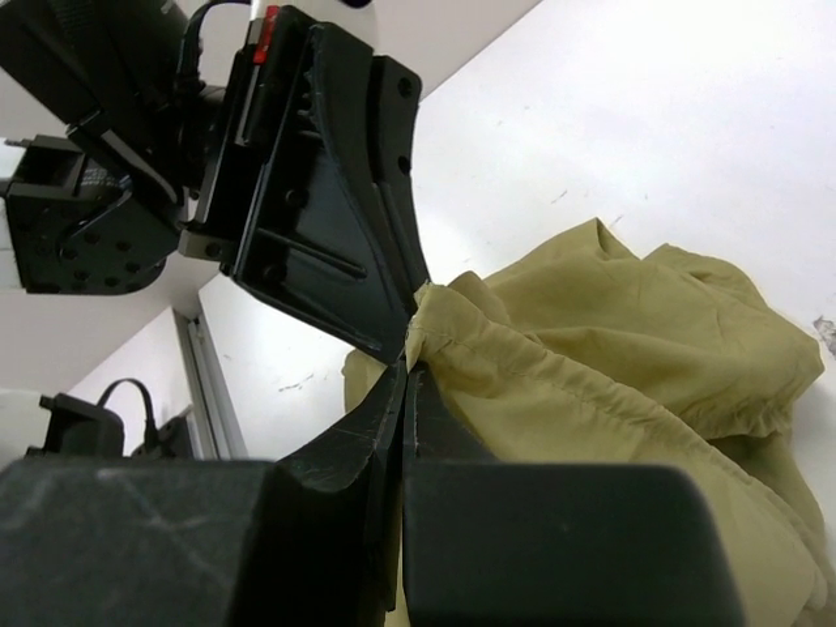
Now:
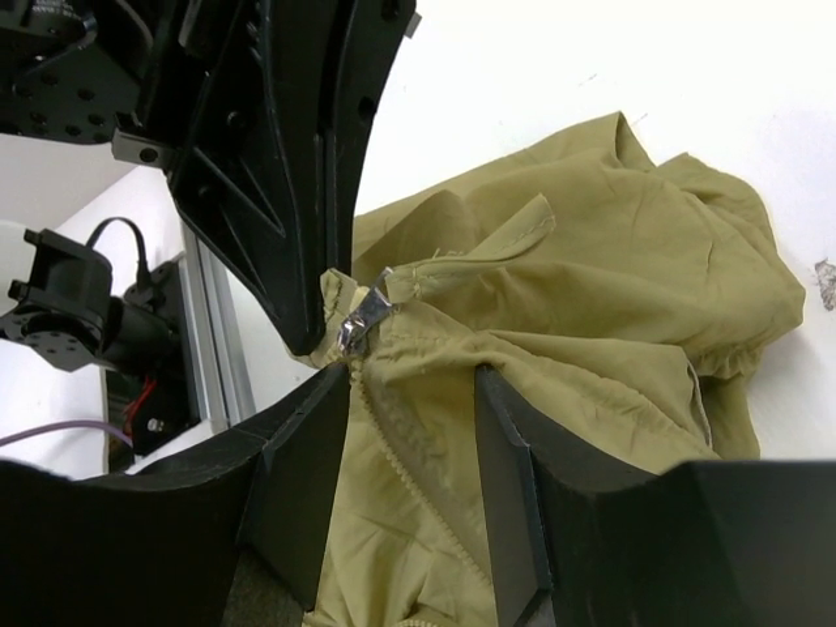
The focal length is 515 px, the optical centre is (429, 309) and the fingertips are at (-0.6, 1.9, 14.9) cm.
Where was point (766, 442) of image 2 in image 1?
[826, 505]
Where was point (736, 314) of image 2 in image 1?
[762, 361]
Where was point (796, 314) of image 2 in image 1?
[817, 359]
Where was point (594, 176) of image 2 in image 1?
[592, 267]
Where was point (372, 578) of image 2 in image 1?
out of view
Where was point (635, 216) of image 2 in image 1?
[639, 297]
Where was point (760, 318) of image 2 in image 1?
[786, 363]
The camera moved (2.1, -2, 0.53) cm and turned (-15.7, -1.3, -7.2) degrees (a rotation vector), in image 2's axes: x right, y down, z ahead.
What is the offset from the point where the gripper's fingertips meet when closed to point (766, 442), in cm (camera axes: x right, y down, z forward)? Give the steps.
In image 1: (826, 505)
Lens distortion: small
Without the rotation = (826, 505) rotated by (15.7, 1.3, 7.2) degrees = (797, 403)
Parallax in y = 403 - 442 = -39 px
Pixels from centre = 403 - 309 = 94 px
Depth = (focal length * move down - pixels from centre * move ahead) / parallax = (515 * (-2) - 94 * 0.53) / (-39) = (-1030 - 49.82) / (-39) = -1079.82 / (-39) = 27.7 cm
Right of the camera: about 18.4 cm
Down from the camera: about 7.2 cm
From the fingertips = (right, down, depth) - fingertips = (18.4, 7.2, 27.7) - (-0.6, 1.9, 14.9) = (19.0, 5.3, 12.8) cm
Between the fingers? no
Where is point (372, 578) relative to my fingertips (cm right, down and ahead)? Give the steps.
In image 1: out of view, so can't triangulate
Estimated depth: about 27.3 cm
Right of the camera = (x - centre x) * depth / focal length = (372 - 429) * 27.3 / 515 = -3.0 cm
Down from the camera = (y - centre y) * depth / focal length = (578 - 309) * 27.3 / 515 = 14.3 cm
From the fingertips = (right, down, depth) - fingertips = (-3.0, 14.3, 27.3) - (-0.6, 1.9, 14.9) = (-2.4, 12.4, 12.4) cm
Between the fingers? no
